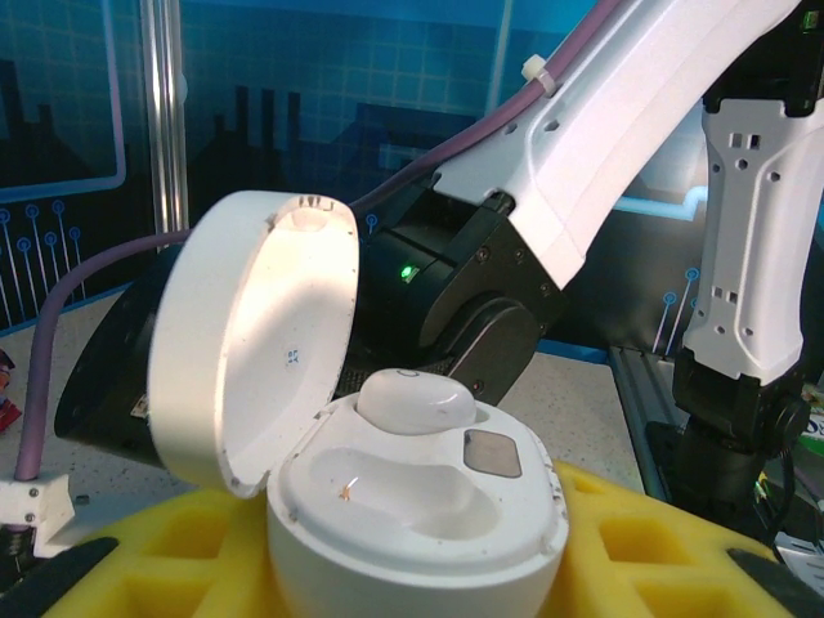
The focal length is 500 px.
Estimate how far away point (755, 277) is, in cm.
32.5
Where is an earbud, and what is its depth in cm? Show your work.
Location: (404, 402)
Edges: (357, 402), (474, 402)
Span in the image = 474 - 357 = 117 px
Real span ≈ 1.9 cm
Depth = focal length * real span / span in the image = 500 * 1.9 / 117 = 8.1 cm
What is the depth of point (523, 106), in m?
0.204
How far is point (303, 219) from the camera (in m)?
0.075
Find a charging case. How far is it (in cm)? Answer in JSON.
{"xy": [442, 522], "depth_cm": 5.8}
